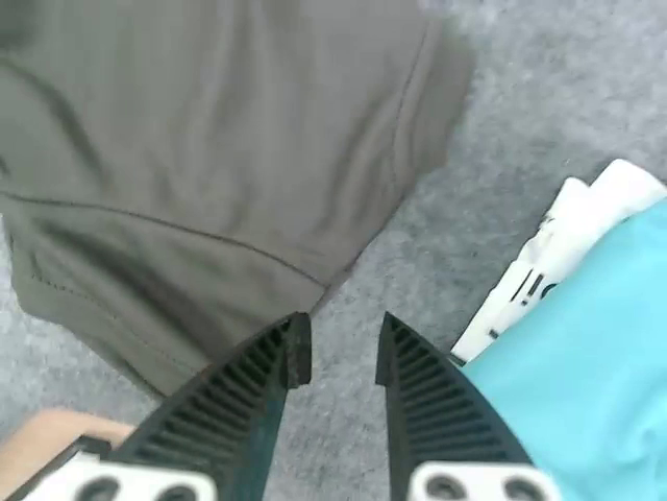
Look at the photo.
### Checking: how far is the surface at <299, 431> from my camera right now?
~23.9 cm

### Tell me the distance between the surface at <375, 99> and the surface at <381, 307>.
~9.9 cm

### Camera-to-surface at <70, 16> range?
~19.1 cm

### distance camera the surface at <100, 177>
~20.3 cm

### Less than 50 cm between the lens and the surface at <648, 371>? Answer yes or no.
yes

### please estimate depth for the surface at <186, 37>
~19.9 cm

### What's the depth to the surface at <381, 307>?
~23.5 cm

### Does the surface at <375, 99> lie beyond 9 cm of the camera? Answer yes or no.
yes

